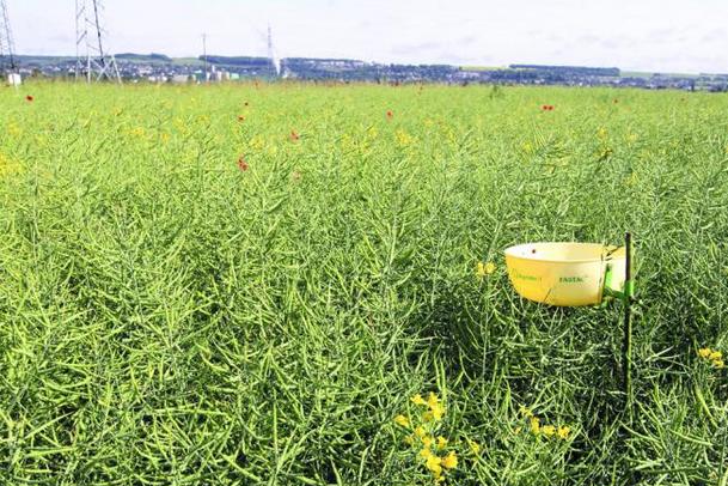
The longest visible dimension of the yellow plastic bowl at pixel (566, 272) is 0.27 meters.
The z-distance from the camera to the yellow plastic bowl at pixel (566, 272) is 2.27 meters.
